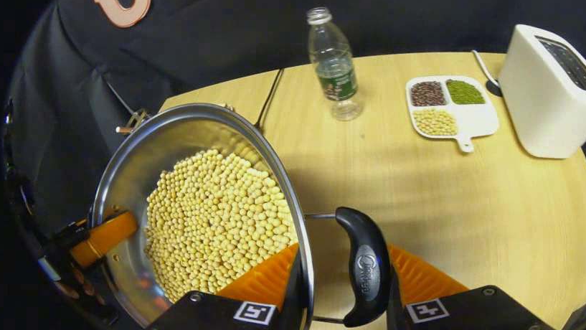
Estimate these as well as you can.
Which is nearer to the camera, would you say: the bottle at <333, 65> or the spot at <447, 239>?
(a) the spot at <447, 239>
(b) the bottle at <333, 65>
a
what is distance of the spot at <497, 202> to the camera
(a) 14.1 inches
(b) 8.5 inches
b
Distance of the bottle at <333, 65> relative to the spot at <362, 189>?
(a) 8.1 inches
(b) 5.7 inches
a
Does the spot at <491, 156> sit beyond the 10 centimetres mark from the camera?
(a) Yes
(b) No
a
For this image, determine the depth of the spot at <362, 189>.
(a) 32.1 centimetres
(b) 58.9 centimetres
a
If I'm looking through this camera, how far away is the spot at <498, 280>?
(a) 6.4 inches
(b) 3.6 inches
a
